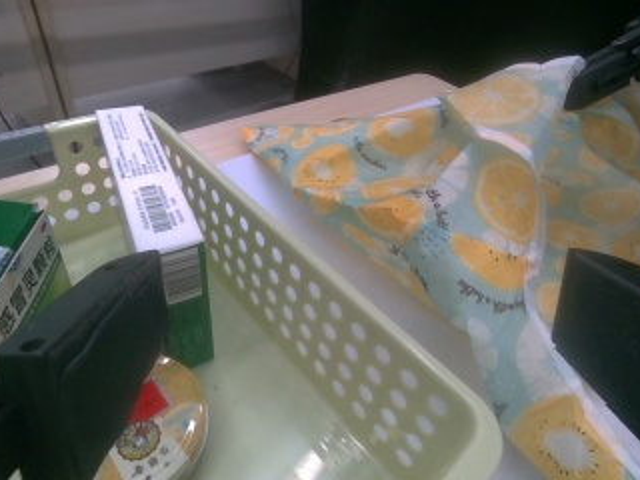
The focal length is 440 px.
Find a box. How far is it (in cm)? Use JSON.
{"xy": [161, 221], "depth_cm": 19.6}
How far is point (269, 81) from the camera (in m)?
1.961
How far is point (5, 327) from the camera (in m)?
0.190
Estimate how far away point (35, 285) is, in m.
0.213
